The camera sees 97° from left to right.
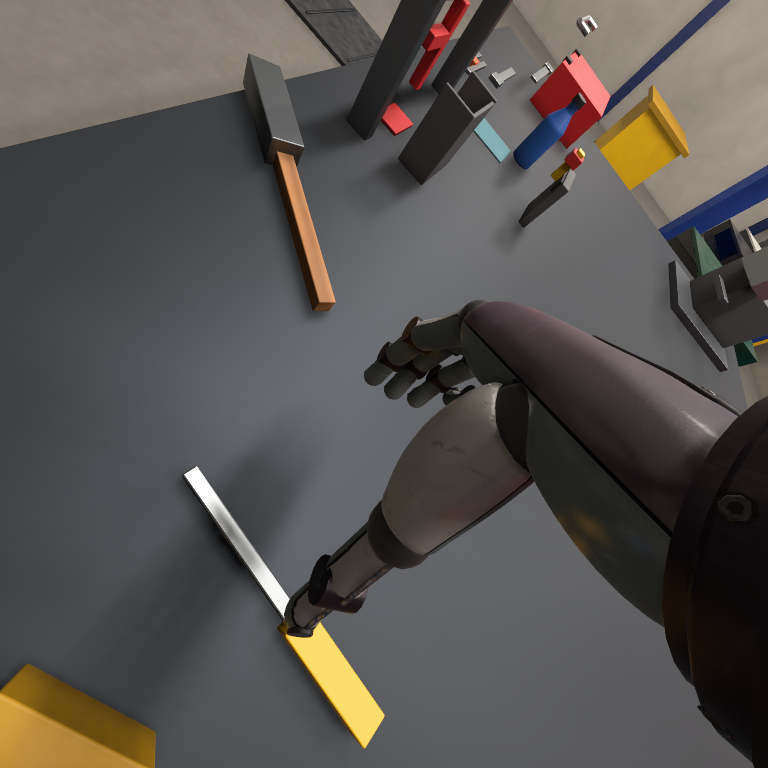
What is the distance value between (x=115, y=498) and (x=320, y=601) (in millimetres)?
282

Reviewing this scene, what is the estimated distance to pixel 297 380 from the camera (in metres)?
0.425

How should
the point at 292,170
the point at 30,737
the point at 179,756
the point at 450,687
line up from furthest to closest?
the point at 292,170 > the point at 450,687 > the point at 179,756 > the point at 30,737

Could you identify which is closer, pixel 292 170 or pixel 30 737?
pixel 30 737

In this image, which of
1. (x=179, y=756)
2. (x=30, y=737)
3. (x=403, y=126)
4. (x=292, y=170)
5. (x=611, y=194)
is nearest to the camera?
(x=30, y=737)

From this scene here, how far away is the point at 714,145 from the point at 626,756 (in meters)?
8.310

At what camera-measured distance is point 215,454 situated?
350 millimetres

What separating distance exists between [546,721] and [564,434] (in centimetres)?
61.8

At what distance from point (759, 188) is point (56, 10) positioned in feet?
20.543

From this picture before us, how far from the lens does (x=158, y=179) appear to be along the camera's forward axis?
1.360ft

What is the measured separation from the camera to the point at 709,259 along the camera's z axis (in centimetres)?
258.0

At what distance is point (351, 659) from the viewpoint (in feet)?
1.163

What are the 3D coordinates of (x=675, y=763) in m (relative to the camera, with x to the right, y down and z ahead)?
(0.481, 0.627, 0.556)

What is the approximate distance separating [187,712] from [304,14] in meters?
3.261

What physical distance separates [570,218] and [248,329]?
3.857 ft

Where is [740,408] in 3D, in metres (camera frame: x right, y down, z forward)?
(1.562, 0.107, 1.475)

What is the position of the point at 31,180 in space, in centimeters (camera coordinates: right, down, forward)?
(-35.9, -20.7, 34.3)

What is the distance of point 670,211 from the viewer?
625.6 centimetres

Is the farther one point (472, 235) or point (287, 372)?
point (472, 235)

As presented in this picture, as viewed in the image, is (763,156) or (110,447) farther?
(763,156)

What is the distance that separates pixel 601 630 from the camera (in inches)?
22.29

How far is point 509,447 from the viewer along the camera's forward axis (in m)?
0.080

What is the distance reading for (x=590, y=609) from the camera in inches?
22.39
